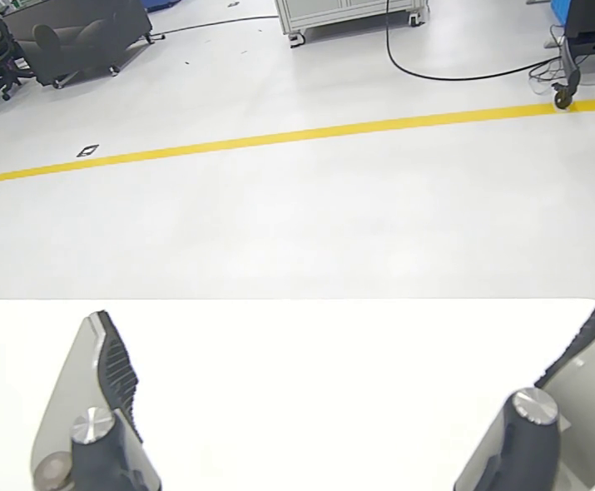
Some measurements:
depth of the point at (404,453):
32.7 cm
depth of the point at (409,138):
185.6 cm
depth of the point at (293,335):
45.2 cm
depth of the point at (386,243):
139.9 cm
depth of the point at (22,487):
40.7 cm
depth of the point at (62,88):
368.6 cm
